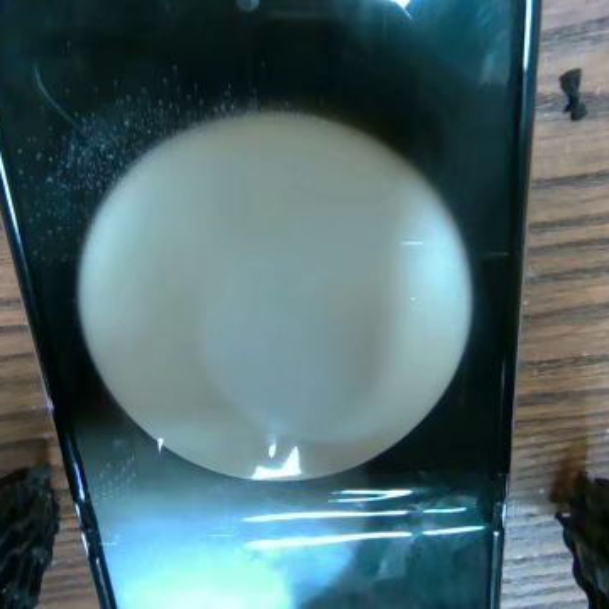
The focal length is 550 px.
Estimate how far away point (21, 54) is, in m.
0.070
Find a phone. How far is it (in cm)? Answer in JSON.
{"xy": [264, 550], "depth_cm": 9.6}
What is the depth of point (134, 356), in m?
0.083
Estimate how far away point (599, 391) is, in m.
0.092
